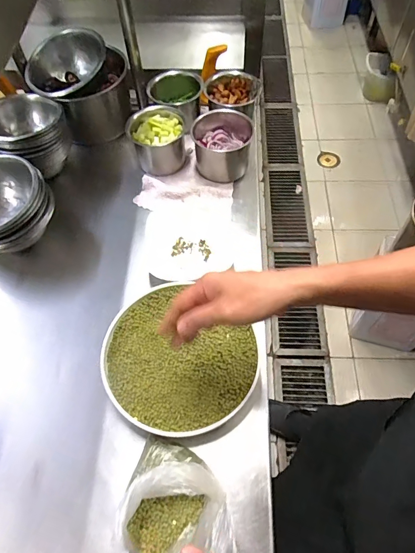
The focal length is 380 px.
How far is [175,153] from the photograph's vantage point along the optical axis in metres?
0.758

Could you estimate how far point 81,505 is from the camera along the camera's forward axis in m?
0.511

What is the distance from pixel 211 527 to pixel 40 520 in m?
0.267

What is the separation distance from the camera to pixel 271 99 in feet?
7.393

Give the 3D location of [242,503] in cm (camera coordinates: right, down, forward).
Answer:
(4.5, 29.3, 49.0)

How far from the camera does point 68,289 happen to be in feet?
2.264

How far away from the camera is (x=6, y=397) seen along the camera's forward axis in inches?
23.62

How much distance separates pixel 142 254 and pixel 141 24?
72.8 centimetres

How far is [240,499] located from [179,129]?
64.1cm

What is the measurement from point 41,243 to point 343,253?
4.298ft

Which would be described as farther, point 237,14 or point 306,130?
point 306,130

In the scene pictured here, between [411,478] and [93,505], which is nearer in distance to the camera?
[411,478]

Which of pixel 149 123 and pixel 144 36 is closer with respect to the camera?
pixel 149 123

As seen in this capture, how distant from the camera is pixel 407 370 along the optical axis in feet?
4.585

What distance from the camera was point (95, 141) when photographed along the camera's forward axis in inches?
33.72

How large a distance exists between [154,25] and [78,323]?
2.882 ft

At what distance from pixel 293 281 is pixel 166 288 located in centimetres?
27.2

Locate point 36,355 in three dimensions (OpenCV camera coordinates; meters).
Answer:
(-0.285, 0.131, 0.634)

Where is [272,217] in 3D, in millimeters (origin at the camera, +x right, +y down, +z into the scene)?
(307, -278, 1808)

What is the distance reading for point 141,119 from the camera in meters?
0.774

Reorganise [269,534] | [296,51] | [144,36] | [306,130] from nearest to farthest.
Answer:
[269,534] < [144,36] < [306,130] < [296,51]

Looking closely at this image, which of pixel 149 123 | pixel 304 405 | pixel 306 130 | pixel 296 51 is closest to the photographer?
pixel 149 123

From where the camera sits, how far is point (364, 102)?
7.217 ft
